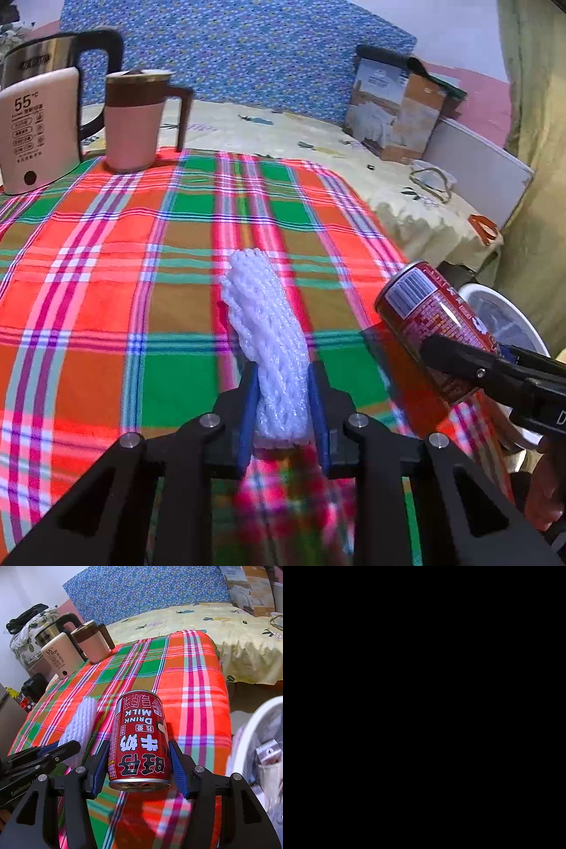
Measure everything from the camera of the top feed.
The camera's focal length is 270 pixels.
Is the pink mug at (x=136, y=122) nearer to the camera than the red can at (x=430, y=318), or the other way round? Answer: The red can.
Find the distance between the spot at (x=95, y=179) and the camera. Answer: ~10.2 in.
Distance of the spot at (x=176, y=99) from camera < 20 in? Answer: No.
Which of the plaid cloth at (x=91, y=305) and the spot at (x=163, y=153) is the camera farther from? Answer: The spot at (x=163, y=153).
